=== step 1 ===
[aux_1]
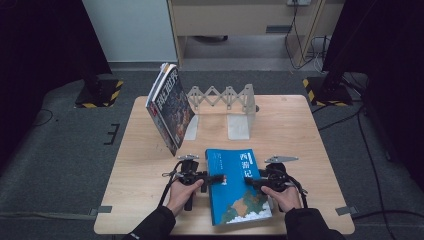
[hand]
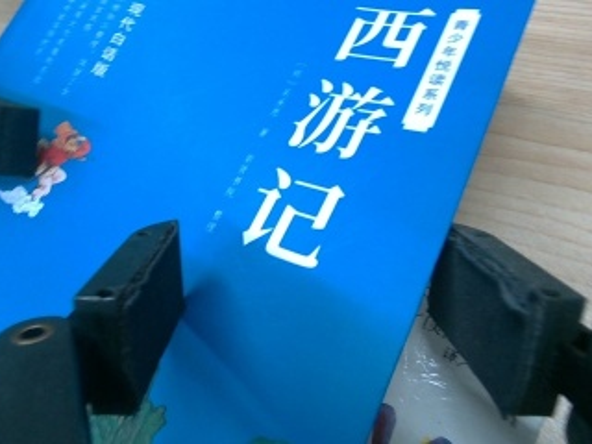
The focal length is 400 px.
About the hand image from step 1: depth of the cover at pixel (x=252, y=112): 12.8 cm
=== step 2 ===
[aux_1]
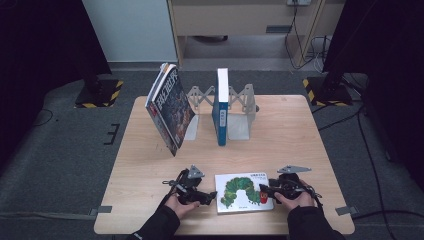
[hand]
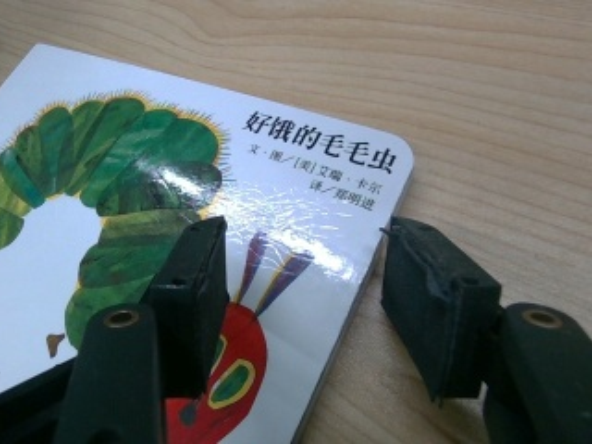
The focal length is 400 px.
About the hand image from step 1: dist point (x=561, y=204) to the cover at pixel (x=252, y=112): 10.0 cm
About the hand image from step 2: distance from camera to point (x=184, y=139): 14.1 cm
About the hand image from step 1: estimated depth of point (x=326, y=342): 8.2 cm
